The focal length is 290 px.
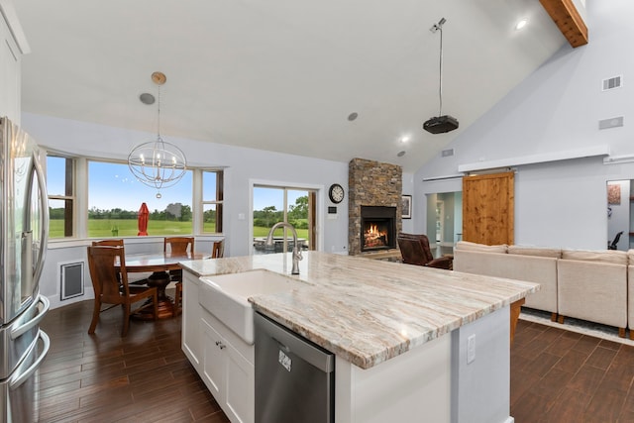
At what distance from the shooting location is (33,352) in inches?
64.7

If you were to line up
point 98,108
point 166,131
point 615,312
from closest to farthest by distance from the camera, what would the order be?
point 615,312 → point 98,108 → point 166,131

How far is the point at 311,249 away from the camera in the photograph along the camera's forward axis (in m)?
6.87

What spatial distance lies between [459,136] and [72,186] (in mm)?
8118

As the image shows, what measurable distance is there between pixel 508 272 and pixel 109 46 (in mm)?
5523

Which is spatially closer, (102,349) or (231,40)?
(102,349)

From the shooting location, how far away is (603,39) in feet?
17.6

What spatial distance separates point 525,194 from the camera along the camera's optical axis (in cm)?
636

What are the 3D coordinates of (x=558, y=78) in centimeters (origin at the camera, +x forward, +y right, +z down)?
(589, 486, -267)

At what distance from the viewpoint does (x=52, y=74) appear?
3.42 m

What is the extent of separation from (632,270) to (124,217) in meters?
6.81

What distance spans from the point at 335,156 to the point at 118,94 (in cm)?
425

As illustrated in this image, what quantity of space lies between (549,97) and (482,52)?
2.11m

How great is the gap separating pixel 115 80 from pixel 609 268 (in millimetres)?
6097

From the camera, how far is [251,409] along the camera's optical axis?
1483 millimetres

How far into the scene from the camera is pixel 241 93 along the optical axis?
4.41 metres

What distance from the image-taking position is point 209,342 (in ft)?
6.53

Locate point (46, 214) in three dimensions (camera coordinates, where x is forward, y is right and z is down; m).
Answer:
(1.76, -1.63, 0.02)

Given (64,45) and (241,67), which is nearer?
(64,45)

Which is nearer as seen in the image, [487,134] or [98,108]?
[98,108]

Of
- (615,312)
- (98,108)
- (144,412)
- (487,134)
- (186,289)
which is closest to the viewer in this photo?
(144,412)

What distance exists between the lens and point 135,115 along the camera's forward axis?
4.26 meters

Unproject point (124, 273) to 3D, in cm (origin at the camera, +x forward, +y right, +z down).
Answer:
(314, -207, 67)
